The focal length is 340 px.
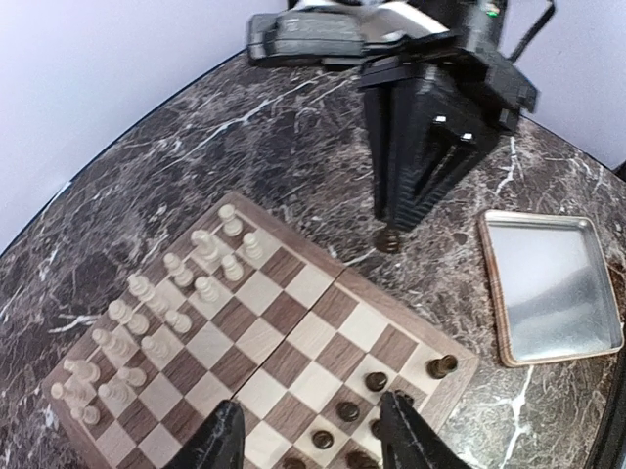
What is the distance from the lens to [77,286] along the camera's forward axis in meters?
0.313

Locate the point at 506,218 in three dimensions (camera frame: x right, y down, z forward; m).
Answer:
(0.224, -0.019, 0.327)

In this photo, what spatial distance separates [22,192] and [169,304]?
1.049 ft

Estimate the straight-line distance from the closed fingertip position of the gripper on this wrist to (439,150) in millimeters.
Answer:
152

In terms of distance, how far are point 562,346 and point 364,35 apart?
330mm

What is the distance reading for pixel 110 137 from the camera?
1.481 ft

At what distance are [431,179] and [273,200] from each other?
0.212 m

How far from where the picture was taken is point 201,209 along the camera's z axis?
1.177ft

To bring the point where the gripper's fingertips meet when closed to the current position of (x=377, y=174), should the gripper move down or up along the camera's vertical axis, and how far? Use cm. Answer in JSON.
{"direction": "up", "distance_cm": 8.8}

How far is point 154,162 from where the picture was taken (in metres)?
0.403

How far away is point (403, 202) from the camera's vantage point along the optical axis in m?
0.176

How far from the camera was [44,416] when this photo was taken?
23.6 centimetres

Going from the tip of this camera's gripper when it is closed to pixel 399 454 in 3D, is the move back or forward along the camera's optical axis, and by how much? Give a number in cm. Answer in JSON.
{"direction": "back", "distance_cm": 2.0}

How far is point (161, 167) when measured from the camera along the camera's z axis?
397 mm

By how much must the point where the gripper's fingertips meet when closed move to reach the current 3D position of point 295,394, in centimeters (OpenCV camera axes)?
(-0.9, 6.6, 14.2)

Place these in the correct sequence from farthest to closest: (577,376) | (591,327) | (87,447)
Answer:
(591,327) > (577,376) > (87,447)

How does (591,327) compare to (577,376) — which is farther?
(591,327)

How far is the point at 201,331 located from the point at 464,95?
0.252 metres

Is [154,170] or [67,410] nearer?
[67,410]

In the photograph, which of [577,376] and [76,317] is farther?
[76,317]

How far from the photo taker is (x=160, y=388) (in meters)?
0.236

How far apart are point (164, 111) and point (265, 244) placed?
30.9cm

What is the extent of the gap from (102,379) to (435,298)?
0.313 metres

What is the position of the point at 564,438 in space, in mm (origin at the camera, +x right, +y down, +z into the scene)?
(246, 191, 209)

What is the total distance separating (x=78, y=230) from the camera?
352 millimetres

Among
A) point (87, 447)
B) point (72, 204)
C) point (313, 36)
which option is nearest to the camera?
point (313, 36)

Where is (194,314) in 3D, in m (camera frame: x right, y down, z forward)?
(-0.094, 0.067, 0.271)
